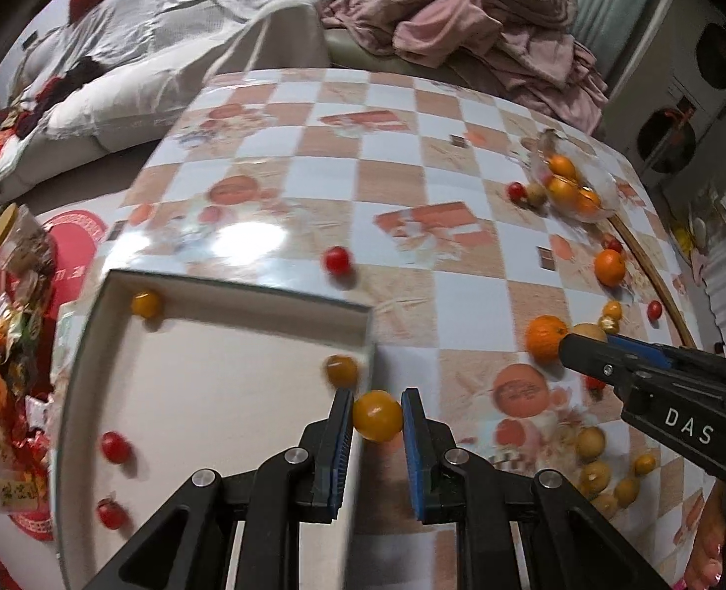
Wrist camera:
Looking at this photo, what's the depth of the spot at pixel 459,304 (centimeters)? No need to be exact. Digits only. 22
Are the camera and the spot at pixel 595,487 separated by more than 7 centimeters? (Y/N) Y
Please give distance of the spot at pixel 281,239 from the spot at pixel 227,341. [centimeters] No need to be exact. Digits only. 9
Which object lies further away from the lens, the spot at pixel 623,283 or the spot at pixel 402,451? spot at pixel 623,283
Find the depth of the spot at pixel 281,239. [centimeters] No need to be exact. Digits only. 24
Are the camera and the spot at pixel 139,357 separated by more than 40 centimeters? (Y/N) N
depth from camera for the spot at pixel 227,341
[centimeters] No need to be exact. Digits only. 19
